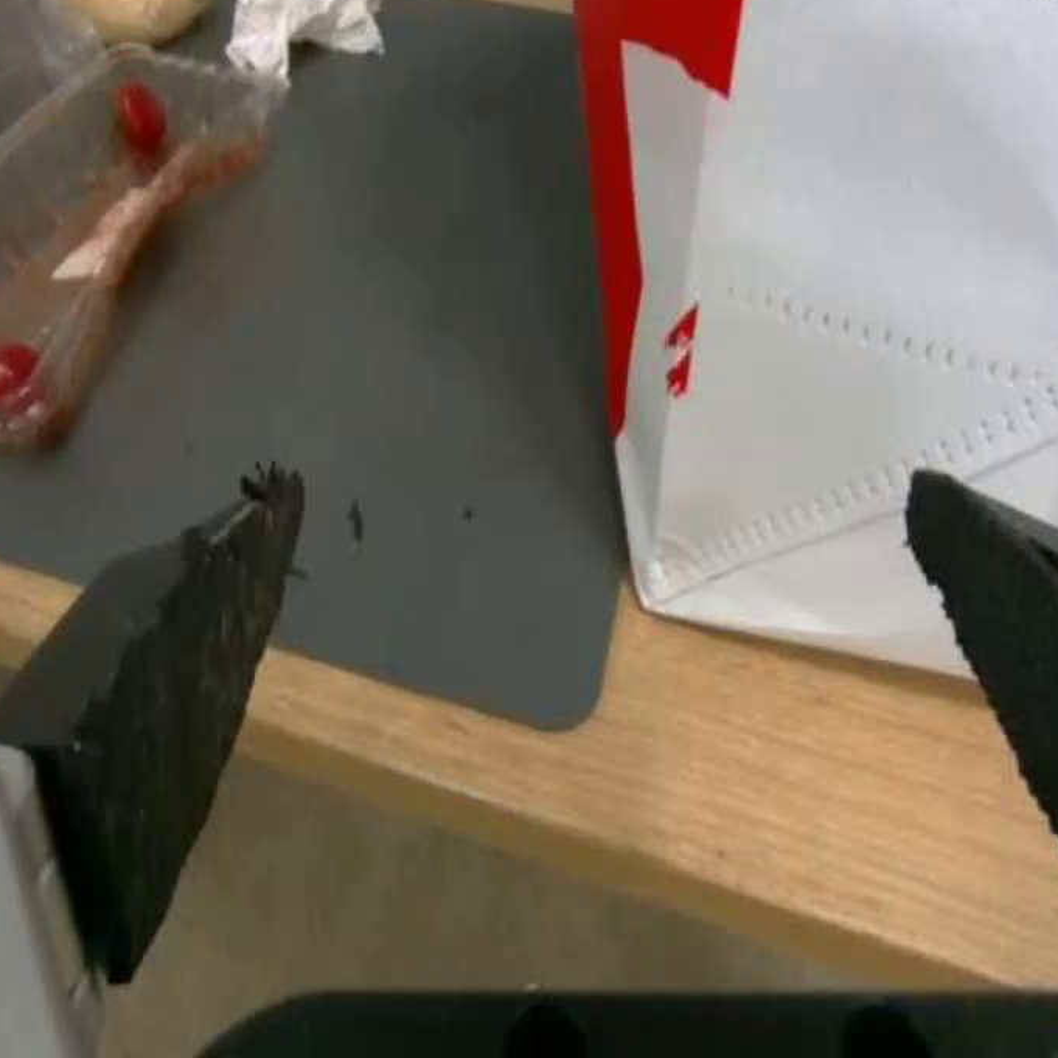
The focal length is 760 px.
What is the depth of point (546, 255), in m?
0.375
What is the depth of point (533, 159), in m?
0.421
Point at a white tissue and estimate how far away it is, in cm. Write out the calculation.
Pixel: (286, 6)
Edges: (233, 25), (376, 10)
Span in the image = sqrt((376 - 233)**2 + (25 - 10)**2) = 144 px
Real span ~ 8.4 cm
Depth = focal length * real span / span in the image = 760 * 8.4 / 144 = 44.3 cm
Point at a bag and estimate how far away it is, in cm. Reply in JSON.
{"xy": [950, 205], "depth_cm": 17.0}
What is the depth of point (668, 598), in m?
0.259
